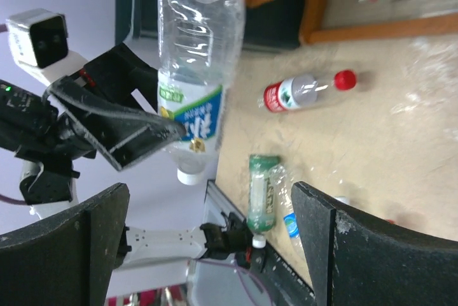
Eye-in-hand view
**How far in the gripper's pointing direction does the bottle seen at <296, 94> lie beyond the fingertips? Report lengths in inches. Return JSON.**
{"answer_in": 12.7}

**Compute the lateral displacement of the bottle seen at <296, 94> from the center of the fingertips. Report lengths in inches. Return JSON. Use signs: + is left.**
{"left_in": -6.1}

